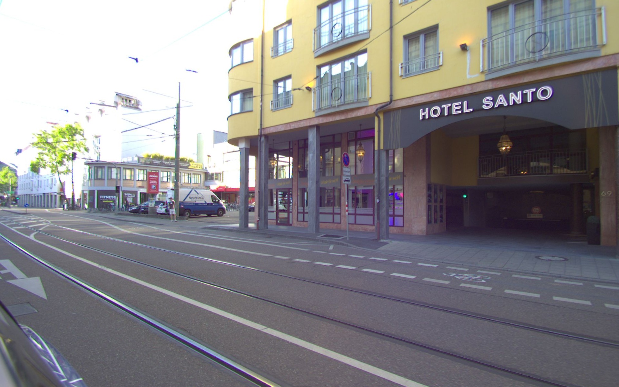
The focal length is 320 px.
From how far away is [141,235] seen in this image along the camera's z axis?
14.6 m

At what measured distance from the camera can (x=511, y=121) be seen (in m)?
14.7

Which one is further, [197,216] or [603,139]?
[197,216]

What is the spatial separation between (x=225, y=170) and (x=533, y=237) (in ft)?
152

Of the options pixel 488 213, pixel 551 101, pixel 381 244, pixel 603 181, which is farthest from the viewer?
pixel 488 213

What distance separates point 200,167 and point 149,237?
42457mm

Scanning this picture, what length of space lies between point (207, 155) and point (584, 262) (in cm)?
5465

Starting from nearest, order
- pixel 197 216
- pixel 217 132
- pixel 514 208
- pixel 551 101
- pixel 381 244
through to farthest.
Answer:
pixel 551 101 < pixel 381 244 < pixel 514 208 < pixel 197 216 < pixel 217 132

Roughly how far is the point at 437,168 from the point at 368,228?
14.3ft

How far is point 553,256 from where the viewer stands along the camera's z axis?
864cm

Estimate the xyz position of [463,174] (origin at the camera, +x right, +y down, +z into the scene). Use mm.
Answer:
(8452, -915, 17132)

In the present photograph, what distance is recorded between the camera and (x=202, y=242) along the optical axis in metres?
12.1

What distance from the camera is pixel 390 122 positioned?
1236 centimetres

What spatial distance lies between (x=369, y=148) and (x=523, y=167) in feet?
26.4

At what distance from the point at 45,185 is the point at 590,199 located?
99306 millimetres

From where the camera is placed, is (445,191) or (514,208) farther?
(514,208)

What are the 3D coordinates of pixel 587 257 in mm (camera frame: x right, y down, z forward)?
(7368, 1649, 8373)

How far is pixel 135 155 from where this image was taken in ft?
151

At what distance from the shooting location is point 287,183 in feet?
64.6

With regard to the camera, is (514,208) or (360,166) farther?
(514,208)

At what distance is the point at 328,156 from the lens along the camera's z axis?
23457 millimetres

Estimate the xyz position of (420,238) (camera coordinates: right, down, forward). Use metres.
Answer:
(4.53, 1.74, 12.58)

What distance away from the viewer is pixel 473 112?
10.6 metres
